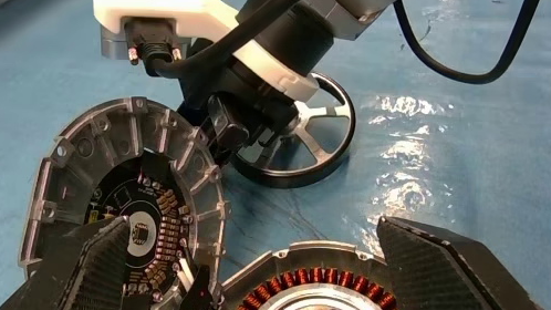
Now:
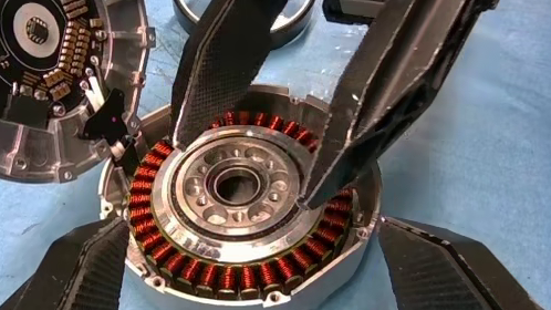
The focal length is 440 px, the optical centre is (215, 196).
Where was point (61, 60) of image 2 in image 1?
[158, 252]
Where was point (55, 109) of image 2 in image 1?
[155, 296]
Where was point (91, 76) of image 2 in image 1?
[181, 258]
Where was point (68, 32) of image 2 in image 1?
[162, 226]
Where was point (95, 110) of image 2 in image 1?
[187, 289]
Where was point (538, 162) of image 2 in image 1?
out of view
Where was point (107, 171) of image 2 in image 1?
out of view
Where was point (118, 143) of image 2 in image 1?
out of view
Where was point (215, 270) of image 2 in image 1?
out of view
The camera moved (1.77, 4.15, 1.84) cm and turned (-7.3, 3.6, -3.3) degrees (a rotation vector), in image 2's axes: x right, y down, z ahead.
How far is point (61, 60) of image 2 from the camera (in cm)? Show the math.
Same point in image 1: (158, 252)
Lens distortion: small
Without the rotation = (158, 252) rotated by (7.3, -3.6, 3.3) degrees = (129, 192)
Disparity in y = 192 - 60 = 132 px
Pixels from centre = 192 - 196 = -4 px
Depth = (focal length * move down - pixels from centre * move ahead) / disparity = (440 * 4.15 - (-4) * 1.84) / 132 = (1826 - (-7.36)) / 132 = 1833.36 / 132 = 13.9 cm
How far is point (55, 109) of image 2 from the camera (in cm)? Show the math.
Same point in image 1: (155, 296)
Lens distortion: small
Without the rotation = (155, 296) rotated by (7.3, -3.6, 3.3) degrees = (124, 235)
Disparity in y = 235 - 109 = 126 px
Pixels from centre = 235 - 196 = 39 px
Depth = (focal length * move down - pixels from centre * move ahead) / disparity = (440 * 4.15 - 39 * 1.84) / 126 = (1826 - 71.76) / 126 = 1754.24 / 126 = 13.9 cm
